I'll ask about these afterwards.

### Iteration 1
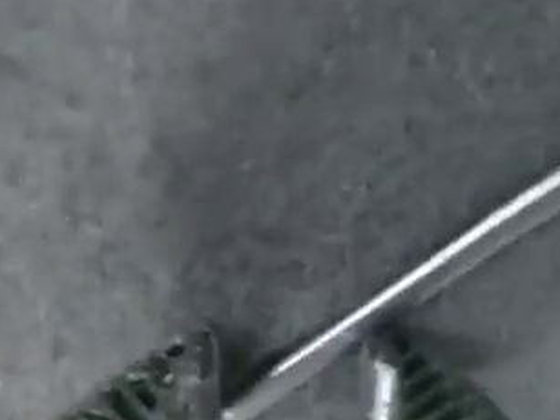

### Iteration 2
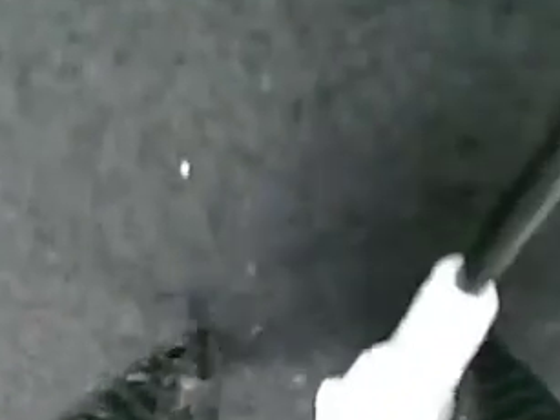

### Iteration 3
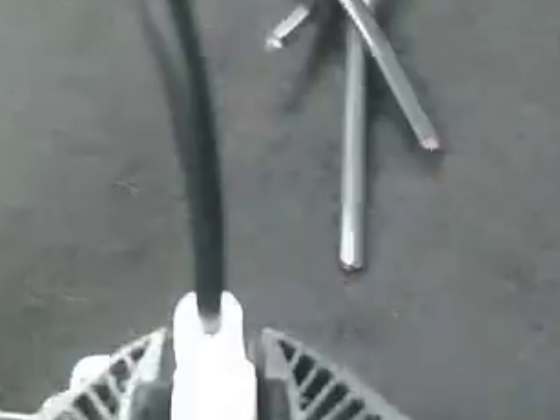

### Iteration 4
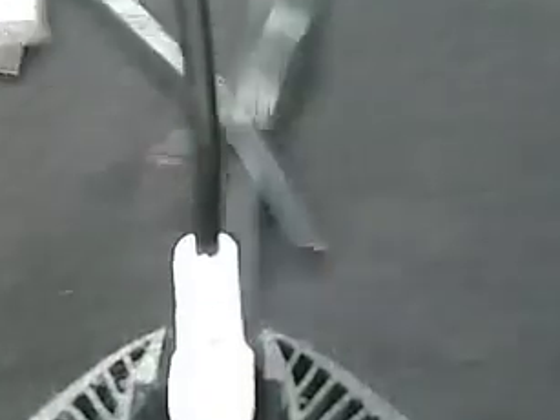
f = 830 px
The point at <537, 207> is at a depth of 19.5 centimetres.
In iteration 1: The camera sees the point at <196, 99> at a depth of 11.2 centimetres.
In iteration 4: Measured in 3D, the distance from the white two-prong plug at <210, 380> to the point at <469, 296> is 8.4 centimetres.
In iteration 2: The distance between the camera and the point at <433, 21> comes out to 8.2 centimetres.
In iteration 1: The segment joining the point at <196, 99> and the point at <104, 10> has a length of 1.6 centimetres.
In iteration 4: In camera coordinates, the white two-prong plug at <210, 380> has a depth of 11.8 centimetres.
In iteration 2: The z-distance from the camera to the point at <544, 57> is 8.6 centimetres.
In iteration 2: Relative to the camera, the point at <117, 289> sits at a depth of 11.7 centimetres.
